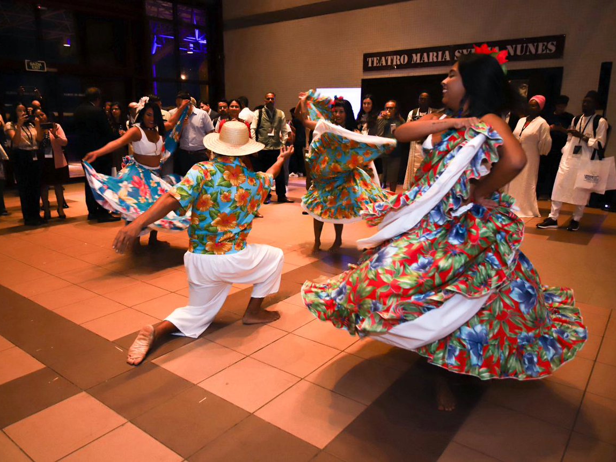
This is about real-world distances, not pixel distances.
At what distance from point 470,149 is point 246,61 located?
11.9 metres

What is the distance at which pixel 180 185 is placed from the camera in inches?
107

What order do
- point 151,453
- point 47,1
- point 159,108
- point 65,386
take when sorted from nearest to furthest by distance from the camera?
point 151,453
point 65,386
point 159,108
point 47,1

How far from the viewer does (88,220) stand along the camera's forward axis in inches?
264

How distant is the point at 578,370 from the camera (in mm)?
2711

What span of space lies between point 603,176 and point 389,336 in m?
5.10

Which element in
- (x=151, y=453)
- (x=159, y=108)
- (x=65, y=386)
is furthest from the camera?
(x=159, y=108)

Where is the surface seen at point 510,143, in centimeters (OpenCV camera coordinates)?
(89, -39, 208)

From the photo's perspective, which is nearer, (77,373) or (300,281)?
(77,373)

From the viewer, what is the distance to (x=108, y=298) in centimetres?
378

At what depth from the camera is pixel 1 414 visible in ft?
7.51

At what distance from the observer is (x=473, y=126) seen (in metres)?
2.05

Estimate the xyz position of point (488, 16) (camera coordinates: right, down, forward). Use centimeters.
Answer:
(345, -411, 904)

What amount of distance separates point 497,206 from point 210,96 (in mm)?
12453

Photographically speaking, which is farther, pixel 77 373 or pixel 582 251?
pixel 582 251

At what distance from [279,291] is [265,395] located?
1541 millimetres

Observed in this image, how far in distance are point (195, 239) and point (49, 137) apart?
4773 millimetres

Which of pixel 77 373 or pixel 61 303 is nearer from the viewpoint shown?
pixel 77 373

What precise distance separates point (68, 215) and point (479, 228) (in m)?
6.57

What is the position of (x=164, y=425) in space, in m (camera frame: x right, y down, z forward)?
(-0.67, 0.91, 2.19)

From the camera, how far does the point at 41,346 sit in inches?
117

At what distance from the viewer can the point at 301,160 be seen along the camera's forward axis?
11.5 meters

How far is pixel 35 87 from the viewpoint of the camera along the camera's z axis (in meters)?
9.81
